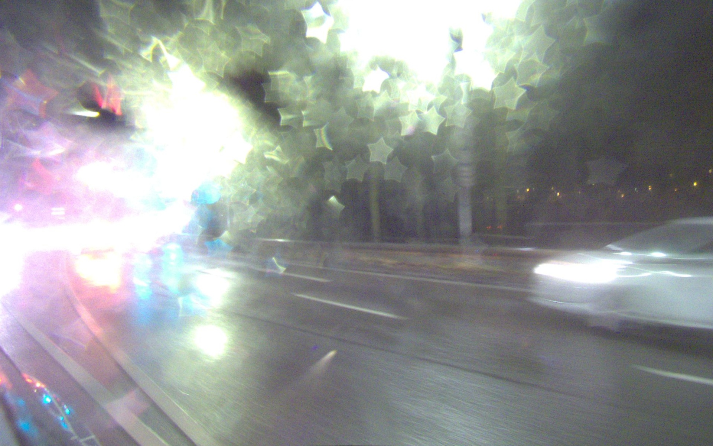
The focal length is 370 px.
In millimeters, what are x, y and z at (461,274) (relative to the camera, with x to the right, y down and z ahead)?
(2734, 1284, 9204)

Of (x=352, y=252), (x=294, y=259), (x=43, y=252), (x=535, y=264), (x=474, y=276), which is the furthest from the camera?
(x=43, y=252)

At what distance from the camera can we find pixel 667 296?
433 centimetres

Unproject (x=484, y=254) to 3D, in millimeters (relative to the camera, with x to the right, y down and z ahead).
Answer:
(3294, 796, 9167)

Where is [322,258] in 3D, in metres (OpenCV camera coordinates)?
(-1.06, 1.31, 13.62)

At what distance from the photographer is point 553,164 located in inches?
915

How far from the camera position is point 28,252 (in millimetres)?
23866

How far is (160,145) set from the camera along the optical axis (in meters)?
30.9

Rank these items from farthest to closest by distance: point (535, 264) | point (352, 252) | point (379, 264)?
point (352, 252) > point (379, 264) > point (535, 264)

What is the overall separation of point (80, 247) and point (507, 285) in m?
24.1

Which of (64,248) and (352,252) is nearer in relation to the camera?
(352,252)

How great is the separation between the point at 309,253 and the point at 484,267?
24.9 feet

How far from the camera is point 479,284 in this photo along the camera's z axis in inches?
335

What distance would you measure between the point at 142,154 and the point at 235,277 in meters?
33.1

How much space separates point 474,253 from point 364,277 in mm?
3999

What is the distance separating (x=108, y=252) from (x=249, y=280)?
57.4ft

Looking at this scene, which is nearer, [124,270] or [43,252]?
[124,270]

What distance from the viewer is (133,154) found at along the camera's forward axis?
36881mm

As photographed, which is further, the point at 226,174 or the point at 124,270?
the point at 226,174

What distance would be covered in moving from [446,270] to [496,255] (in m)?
1.33

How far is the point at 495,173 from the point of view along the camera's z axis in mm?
17021

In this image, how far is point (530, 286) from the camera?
7847mm

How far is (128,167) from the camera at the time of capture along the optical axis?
37001mm
